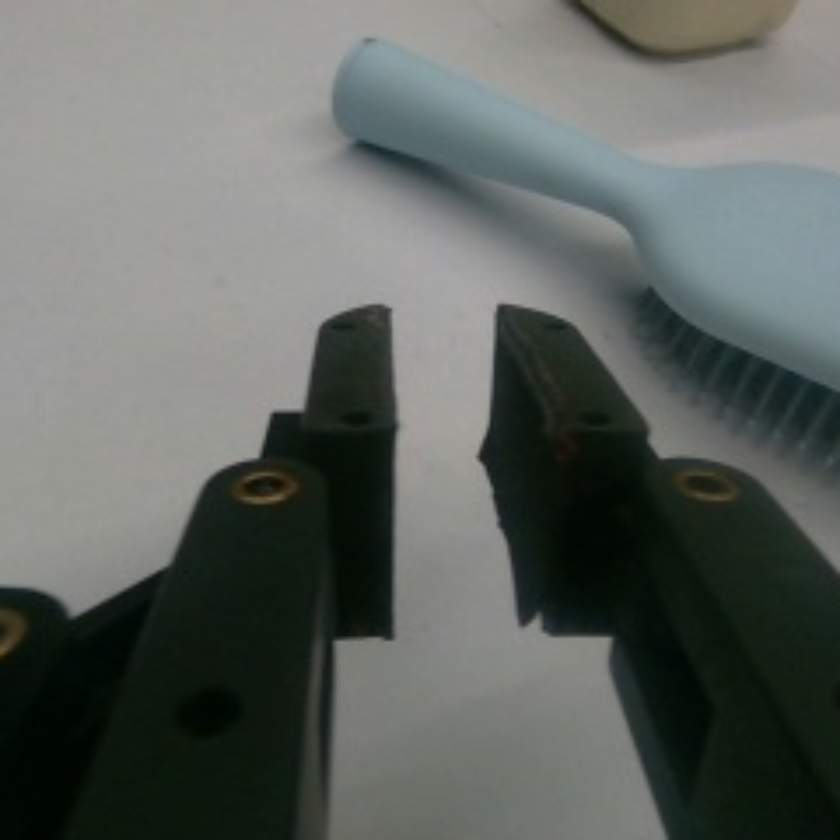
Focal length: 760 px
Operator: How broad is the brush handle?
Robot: 0.9 inches.
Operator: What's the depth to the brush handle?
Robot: 8.8 inches.
